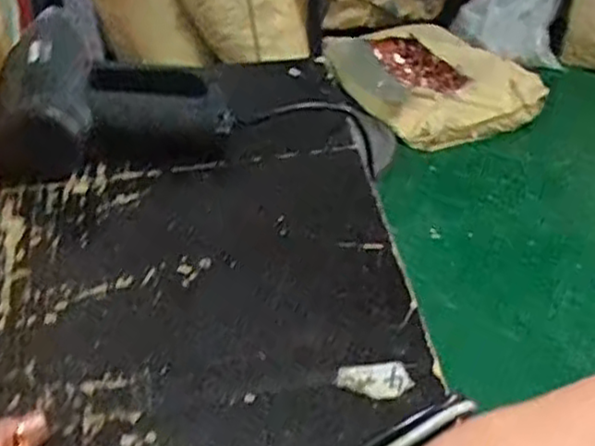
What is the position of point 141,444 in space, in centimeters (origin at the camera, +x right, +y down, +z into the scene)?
(-8.1, 11.6, 38.8)

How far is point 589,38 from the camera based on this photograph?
259.9 cm

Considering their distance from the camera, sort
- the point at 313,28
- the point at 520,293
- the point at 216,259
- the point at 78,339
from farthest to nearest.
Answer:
the point at 313,28 → the point at 520,293 → the point at 216,259 → the point at 78,339

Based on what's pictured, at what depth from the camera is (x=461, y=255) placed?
5.870ft

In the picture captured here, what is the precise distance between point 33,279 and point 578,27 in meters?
2.62

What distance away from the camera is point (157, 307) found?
0.47 metres

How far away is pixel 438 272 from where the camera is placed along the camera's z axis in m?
1.78

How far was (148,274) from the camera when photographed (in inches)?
19.56

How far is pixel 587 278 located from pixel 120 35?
1575 millimetres

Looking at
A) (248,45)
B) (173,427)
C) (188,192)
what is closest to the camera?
(173,427)

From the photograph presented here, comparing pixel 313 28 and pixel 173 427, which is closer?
pixel 173 427

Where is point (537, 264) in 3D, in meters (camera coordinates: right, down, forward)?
(0.569, 0.099, 1.726)

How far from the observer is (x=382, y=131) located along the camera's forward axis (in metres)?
2.19

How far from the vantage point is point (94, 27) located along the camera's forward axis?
236.1 centimetres

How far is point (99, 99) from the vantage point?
63.6cm

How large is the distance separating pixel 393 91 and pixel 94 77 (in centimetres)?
171.7

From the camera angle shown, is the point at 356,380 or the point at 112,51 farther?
the point at 112,51

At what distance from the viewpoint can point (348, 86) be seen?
7.453ft

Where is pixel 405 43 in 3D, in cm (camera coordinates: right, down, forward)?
(40.4, -67.2, 276.7)

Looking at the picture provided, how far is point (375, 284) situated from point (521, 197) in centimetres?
144.0

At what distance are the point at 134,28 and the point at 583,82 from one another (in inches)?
56.77

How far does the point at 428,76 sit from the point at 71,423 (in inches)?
92.44

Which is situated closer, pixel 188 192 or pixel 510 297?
pixel 188 192
